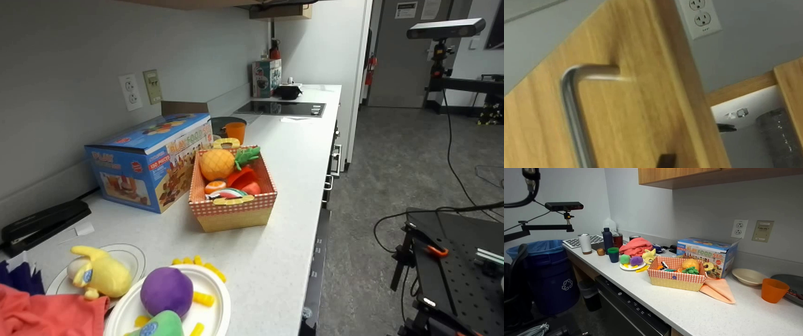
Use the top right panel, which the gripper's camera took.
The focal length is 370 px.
1. Can you see whether the spot at pixel (x=783, y=96) or the spot at pixel (x=795, y=49) is farther from the camera?
(a) the spot at pixel (x=795, y=49) (b) the spot at pixel (x=783, y=96)
a
2. Estimate how far from the lens the spot at pixel (x=531, y=0) is.
(a) 336.5 cm (b) 144.5 cm (c) 94.7 cm (d) 220.5 cm
c
3. camera to the spot at pixel (x=704, y=60) distance pls
(a) 162.7 cm (b) 80.3 cm (c) 329.4 cm
b
4. How far back from the lens is the spot at pixel (x=744, y=10)?
(a) 45.3 cm (b) 80.4 cm
b
5. How far does the camera sit from the spot at pixel (x=553, y=2)?
(a) 65.8 cm (b) 46.6 cm (c) 93.0 cm
c
6. I need to know: is the spot at pixel (x=628, y=60) over 25 cm from the camera?
(a) Yes (b) No
b
7. Between the spot at pixel (x=553, y=2) and the spot at pixel (x=531, y=0), what's the distance?
(a) 5.6 cm (b) 11.7 cm (c) 1.3 cm (d) 2.7 cm
a
